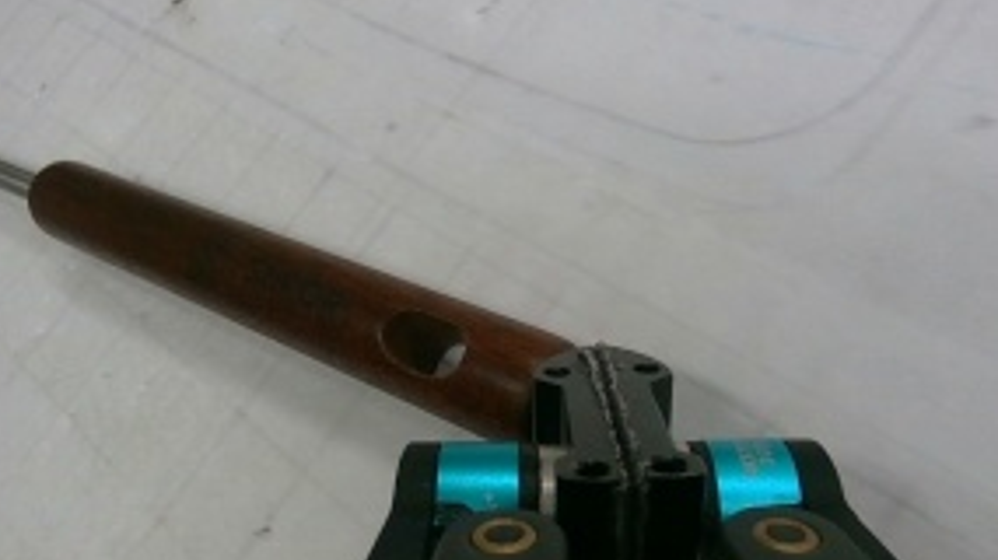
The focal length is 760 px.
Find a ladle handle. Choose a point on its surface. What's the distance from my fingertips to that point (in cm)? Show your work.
Where the fingertips would meet: pixel (577, 428), depth ≈ 11.2 cm
Ladle handle: pixel (267, 288), depth ≈ 13.3 cm
Ahead = object depth - fingertip depth = 13.3 - 11.2 = 2.1 cm
Right of the fingertips ≈ -5.2 cm
Down from the fingertips ≈ -2.3 cm
Straight-line distance = sqrt(ahead^2 + right^2 + down^2) = sqrt(2.1^2 + (-5.2)^2 + (-2.3)^2) = 6.1 cm
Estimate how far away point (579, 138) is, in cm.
13.4
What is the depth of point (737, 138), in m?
0.124
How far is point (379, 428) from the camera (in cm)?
12.8
